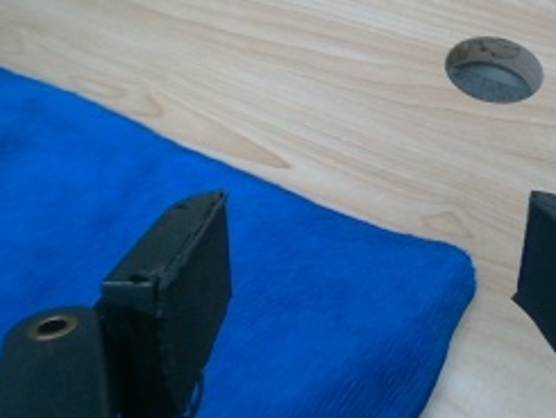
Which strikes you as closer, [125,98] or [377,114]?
[377,114]

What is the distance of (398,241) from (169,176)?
105mm

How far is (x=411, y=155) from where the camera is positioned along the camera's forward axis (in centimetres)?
21.9

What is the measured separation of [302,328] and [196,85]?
141mm

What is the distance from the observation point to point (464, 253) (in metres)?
0.185

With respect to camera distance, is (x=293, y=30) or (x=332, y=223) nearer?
(x=332, y=223)

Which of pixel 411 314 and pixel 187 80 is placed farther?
pixel 187 80

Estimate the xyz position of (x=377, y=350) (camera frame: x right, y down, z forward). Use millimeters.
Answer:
(36, 50, 172)

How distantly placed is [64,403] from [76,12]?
29.5 centimetres

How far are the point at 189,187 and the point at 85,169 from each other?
0.165ft

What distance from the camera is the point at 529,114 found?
224mm

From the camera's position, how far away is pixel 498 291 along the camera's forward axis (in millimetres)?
181

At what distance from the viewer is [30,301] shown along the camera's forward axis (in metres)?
0.201

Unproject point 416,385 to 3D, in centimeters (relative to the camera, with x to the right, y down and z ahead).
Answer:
(4.7, 5.9, 16.4)

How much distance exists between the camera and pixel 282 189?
21.5 cm

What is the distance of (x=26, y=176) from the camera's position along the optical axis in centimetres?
23.5

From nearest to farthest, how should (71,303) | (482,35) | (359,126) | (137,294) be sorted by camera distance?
(137,294) → (71,303) → (359,126) → (482,35)

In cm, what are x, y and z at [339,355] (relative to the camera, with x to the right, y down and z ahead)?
(2.2, 5.1, 17.4)

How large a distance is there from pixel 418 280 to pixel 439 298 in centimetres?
1.0

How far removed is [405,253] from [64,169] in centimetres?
15.6

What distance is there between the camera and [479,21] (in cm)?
26.2

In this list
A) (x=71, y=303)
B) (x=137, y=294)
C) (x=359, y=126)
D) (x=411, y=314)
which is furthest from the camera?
(x=359, y=126)

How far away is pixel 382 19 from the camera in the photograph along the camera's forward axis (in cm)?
27.1
